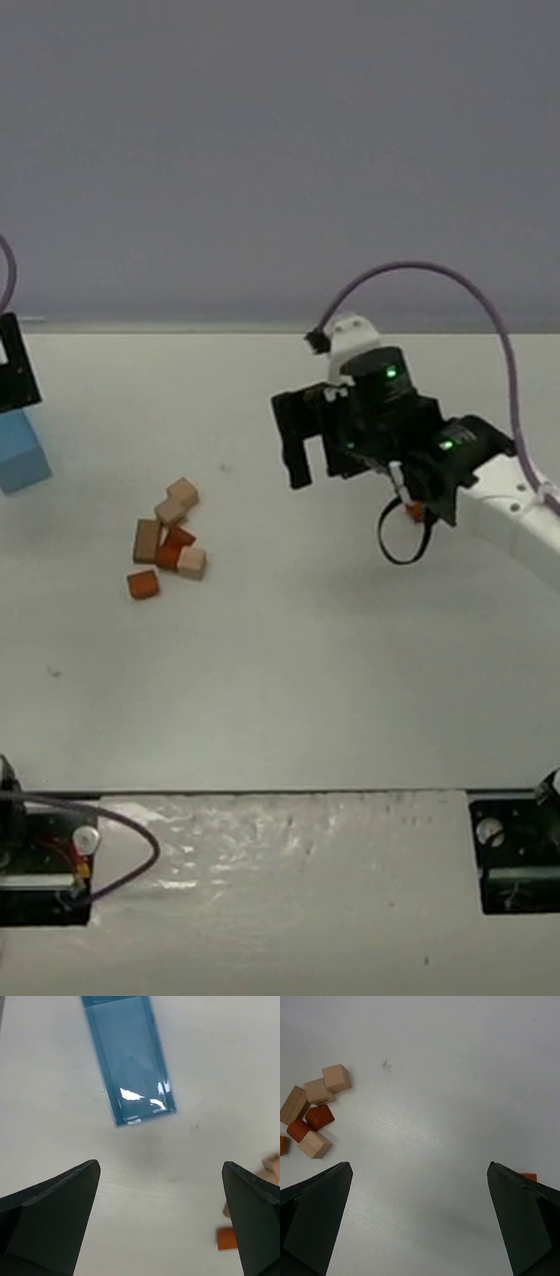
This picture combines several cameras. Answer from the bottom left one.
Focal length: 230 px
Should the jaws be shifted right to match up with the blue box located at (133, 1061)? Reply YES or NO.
NO

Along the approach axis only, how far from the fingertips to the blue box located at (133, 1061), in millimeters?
211

